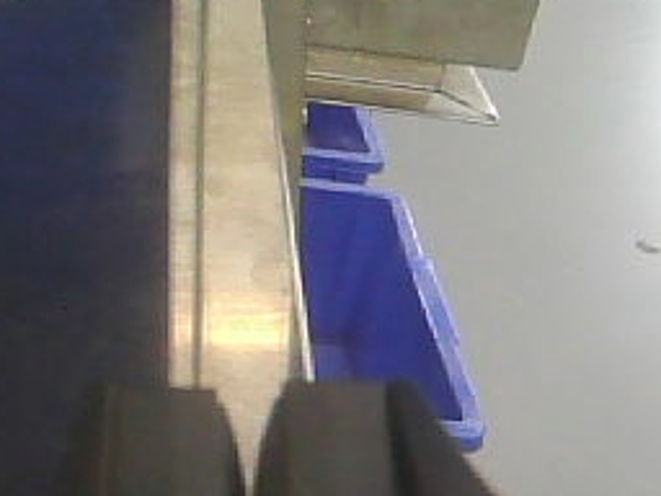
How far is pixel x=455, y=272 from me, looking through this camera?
Its depth is about 167.4 cm.
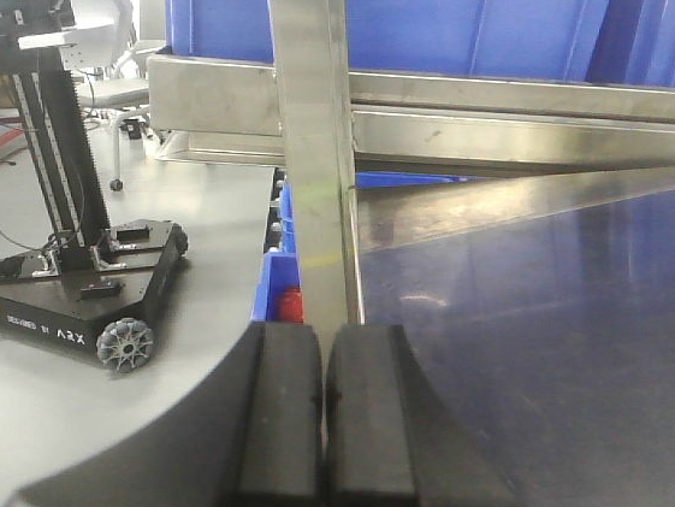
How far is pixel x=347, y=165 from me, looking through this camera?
Its depth is about 55.3 cm.
